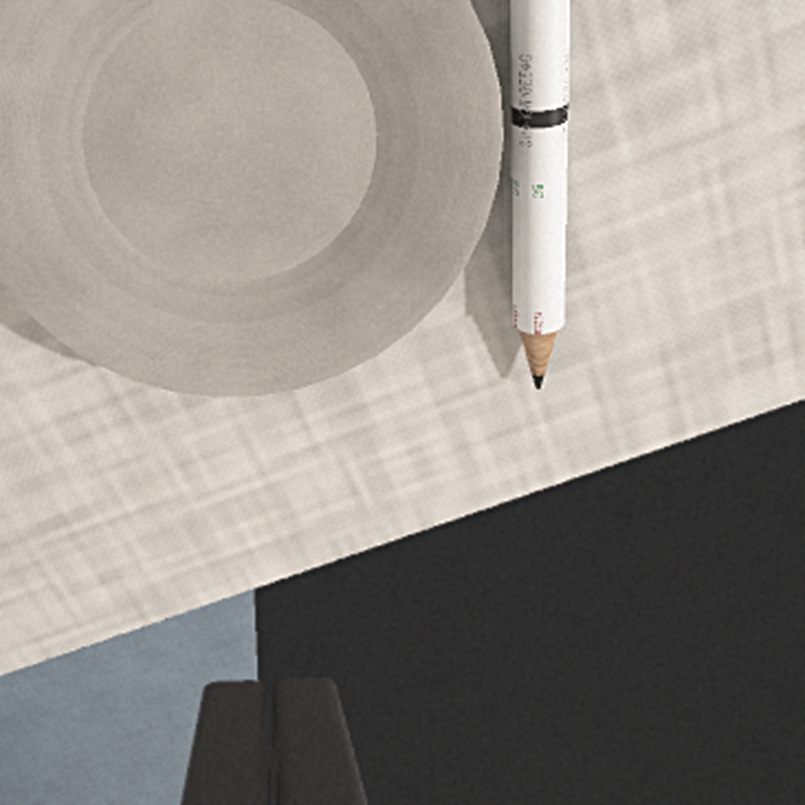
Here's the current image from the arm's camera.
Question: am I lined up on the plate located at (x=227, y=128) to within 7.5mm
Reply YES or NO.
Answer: NO

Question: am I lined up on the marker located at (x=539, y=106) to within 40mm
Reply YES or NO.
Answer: NO

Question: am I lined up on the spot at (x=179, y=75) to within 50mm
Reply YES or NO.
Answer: YES

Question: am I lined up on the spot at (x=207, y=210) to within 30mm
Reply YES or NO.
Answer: YES

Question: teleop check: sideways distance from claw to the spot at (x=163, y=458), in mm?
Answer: 30 left

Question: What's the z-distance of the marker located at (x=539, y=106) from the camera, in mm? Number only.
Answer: 272

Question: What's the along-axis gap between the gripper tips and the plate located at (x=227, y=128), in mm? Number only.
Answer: 197

